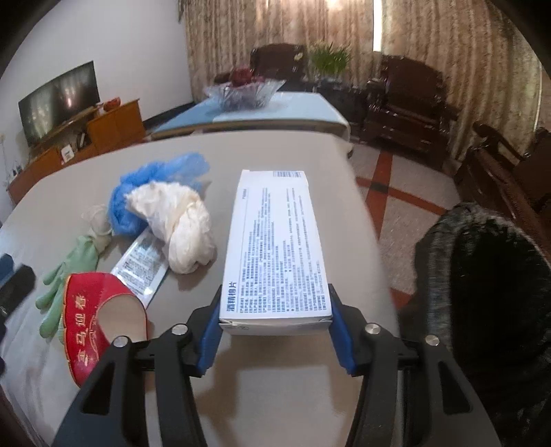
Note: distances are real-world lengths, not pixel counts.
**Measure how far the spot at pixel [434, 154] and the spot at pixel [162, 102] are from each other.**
About 3.829 m.

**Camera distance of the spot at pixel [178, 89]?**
About 2.800 m.

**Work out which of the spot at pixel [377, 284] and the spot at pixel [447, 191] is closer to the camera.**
The spot at pixel [377, 284].

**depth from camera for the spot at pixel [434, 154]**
About 1.363 m.

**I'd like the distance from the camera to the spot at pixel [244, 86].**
About 0.482 m.

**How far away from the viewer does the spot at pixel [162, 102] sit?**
About 2.646 m.

